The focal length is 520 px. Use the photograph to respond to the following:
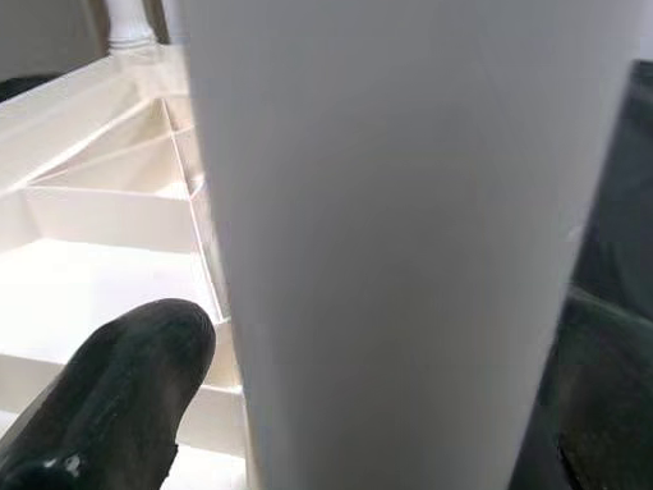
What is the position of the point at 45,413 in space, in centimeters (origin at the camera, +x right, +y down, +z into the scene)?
(-3.3, 2.0, 6.0)

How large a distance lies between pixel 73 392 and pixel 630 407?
7.0 centimetres

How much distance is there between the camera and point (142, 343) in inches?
2.91

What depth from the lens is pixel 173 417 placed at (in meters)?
0.076

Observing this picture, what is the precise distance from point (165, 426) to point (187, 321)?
20 mm

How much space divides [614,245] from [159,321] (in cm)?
22.0

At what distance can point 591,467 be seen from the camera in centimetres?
7.1

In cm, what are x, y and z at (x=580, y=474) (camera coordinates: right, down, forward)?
(3.7, 3.3, 7.4)

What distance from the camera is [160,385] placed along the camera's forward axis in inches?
2.90

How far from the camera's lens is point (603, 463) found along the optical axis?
0.069 m

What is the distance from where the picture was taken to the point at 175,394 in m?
0.078

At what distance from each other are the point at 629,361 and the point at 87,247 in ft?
0.810

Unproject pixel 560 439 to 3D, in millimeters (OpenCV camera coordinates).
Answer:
(35, 29, 79)

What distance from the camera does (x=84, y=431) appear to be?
5.9cm

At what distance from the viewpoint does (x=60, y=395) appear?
0.205ft

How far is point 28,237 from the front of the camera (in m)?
0.260

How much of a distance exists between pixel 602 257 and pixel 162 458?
0.701ft
